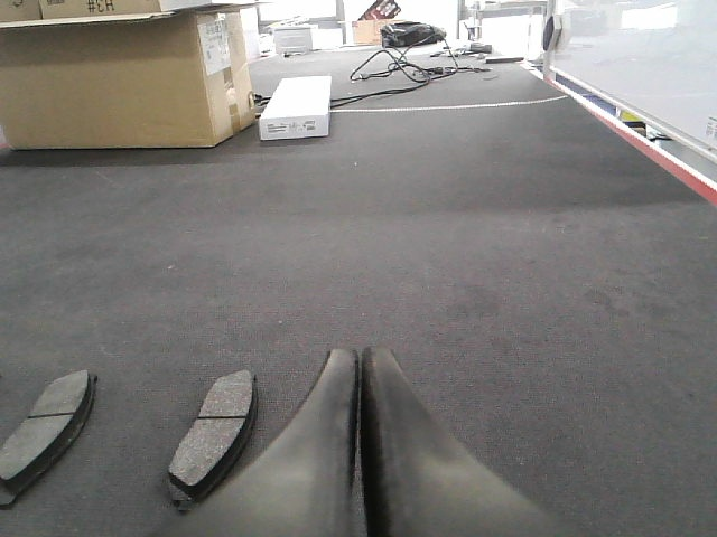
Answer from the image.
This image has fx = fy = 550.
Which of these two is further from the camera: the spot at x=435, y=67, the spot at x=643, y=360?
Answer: The spot at x=435, y=67 is the farther one.
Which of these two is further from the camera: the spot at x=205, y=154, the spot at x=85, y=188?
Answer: The spot at x=205, y=154 is the farther one.
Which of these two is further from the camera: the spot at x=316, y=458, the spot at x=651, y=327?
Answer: The spot at x=651, y=327 is the farther one.
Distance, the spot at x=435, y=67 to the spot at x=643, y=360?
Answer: My estimate is 63.5 inches.
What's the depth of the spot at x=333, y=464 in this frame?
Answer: I'd estimate 3.1 inches.
